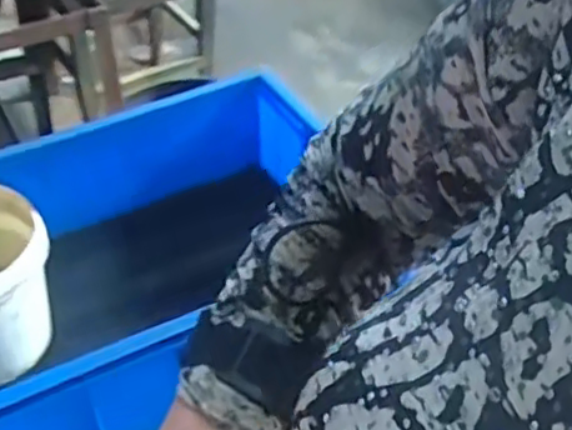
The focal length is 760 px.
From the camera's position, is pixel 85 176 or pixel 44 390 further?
pixel 85 176

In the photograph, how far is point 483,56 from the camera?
286mm

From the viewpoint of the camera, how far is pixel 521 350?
0.209m

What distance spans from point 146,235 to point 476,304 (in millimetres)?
739

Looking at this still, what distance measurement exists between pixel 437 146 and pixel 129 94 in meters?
1.945

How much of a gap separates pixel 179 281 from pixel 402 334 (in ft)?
2.237

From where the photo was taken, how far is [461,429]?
213mm

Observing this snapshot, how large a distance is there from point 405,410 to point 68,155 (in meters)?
0.729

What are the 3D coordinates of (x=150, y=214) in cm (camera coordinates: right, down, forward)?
(-17.4, -0.1, 97.9)

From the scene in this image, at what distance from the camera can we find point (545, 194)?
0.227 m

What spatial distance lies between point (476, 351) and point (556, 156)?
62 millimetres

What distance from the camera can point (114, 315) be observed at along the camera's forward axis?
2.856 ft

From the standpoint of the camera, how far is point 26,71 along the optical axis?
219.3 centimetres

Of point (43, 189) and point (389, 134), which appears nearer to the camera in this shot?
point (389, 134)

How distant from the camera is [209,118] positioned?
0.923 metres

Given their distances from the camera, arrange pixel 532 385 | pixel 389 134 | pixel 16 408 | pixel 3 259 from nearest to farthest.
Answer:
pixel 532 385 → pixel 389 134 → pixel 16 408 → pixel 3 259

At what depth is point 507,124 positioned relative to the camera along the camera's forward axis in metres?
0.277

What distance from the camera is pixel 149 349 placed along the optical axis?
643 millimetres

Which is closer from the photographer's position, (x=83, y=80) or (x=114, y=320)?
(x=114, y=320)

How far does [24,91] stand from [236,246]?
1.631m

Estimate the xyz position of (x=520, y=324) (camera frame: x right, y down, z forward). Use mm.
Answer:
(65, 30, 213)

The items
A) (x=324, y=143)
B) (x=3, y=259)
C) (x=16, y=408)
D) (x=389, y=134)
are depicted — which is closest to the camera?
(x=389, y=134)

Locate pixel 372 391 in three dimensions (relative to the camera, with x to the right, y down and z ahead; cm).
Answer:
(2.7, 5.6, 24.0)
